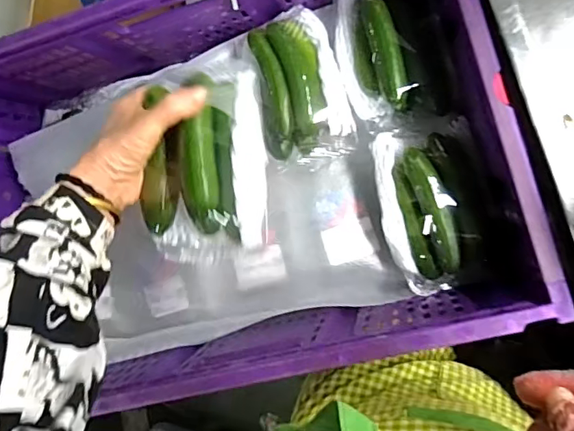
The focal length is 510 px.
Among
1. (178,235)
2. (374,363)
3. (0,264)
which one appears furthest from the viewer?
(374,363)

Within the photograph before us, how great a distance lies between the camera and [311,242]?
61.1cm

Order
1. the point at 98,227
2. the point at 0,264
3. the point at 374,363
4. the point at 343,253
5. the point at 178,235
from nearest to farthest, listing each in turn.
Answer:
1. the point at 0,264
2. the point at 98,227
3. the point at 178,235
4. the point at 374,363
5. the point at 343,253

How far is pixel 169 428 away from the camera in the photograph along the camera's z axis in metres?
1.26

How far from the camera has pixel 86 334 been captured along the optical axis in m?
0.40

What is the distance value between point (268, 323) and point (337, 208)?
0.523ft

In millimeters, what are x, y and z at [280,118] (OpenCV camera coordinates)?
(-7, -108, 551)

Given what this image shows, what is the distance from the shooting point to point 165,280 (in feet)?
2.13

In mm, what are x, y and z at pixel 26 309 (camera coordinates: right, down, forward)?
(-175, 61, 356)

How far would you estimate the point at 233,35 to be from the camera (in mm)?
616

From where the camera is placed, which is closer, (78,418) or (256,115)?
(78,418)

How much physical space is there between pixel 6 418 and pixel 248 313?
1.072ft

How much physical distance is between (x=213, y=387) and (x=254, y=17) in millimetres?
404

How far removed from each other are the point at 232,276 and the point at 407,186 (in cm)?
24.1

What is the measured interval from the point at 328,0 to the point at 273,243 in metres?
0.30

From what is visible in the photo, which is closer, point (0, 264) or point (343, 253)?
point (0, 264)

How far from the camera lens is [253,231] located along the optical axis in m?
0.44

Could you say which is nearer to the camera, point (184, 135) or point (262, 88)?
point (184, 135)

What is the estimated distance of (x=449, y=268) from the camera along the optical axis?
0.52 metres

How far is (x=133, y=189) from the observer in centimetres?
44.3

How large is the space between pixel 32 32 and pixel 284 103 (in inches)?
10.81

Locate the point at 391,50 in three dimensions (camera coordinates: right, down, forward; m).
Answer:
(0.110, -0.172, 0.507)

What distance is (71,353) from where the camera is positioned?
384 mm
